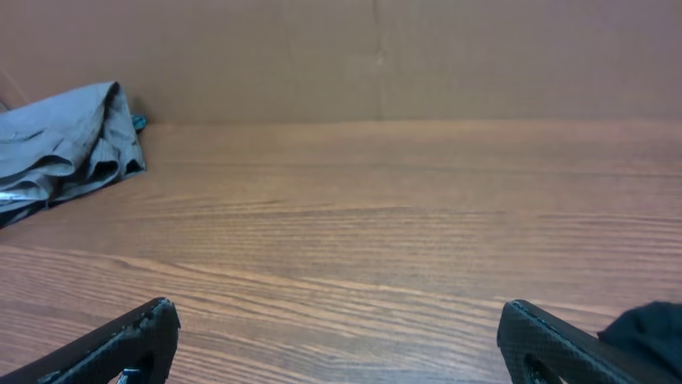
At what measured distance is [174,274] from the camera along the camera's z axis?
35.7 centimetres

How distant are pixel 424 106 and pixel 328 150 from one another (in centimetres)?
18.7

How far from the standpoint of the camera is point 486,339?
0.851 ft

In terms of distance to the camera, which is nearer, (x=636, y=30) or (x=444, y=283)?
(x=444, y=283)

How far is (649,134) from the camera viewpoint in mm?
474

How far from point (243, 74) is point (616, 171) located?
586 millimetres

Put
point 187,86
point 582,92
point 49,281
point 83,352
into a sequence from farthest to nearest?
1. point 187,86
2. point 582,92
3. point 49,281
4. point 83,352

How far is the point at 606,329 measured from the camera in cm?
25.3

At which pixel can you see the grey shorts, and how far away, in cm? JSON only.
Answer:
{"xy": [64, 140], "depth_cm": 49.7}

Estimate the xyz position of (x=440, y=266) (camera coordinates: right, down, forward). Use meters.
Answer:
(0.097, 0.071, 0.324)

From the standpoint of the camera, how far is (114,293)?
0.34 metres

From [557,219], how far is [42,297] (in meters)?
0.54

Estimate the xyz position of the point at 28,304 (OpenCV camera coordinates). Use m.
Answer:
(-0.313, 0.115, 0.346)

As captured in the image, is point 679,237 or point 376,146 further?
point 376,146

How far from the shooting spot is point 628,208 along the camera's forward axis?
35.8cm

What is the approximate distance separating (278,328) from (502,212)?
26.1cm

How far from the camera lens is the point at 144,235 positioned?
1.375ft

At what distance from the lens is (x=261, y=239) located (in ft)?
1.27

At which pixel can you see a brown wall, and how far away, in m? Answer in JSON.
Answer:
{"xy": [373, 53], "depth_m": 0.559}
